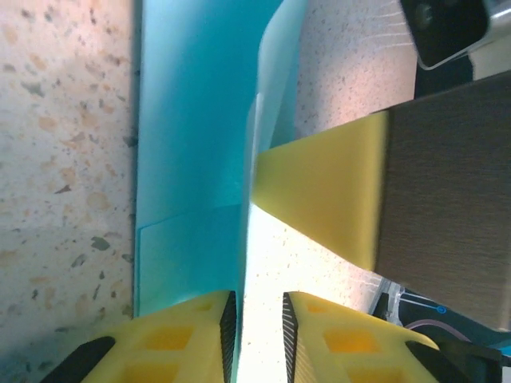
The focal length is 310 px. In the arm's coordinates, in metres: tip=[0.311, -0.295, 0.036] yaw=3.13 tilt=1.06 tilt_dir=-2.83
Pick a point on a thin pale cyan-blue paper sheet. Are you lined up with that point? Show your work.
Thin pale cyan-blue paper sheet: at (219, 73)
Where the gripper would land if it went straight down: (195, 284)
Offset right in the image: about 0.014 m
Offset up in the image: about 0.071 m
Image right, in the arm's axes = (cos(yaw), sin(yaw)) = (cos(3.13), sin(3.13)) = (-1.000, 0.012)
Image up, in the arm's axes = (-sin(yaw), cos(yaw)) = (-0.012, -1.000)
Move = offset right * image right + offset up * image up = 0.014 * (-1.000, 0.012) + 0.071 * (-0.012, -1.000) = (-0.015, -0.071) m
Target = tip + move = (0.311, -0.295) + (-0.015, -0.071) = (0.296, -0.366) m
Length of the move = sqrt((-0.015)^2 + (-0.071)^2) = 0.073 m
Lined up (within 0.02 m)? 0.073 >= 0.02, so no
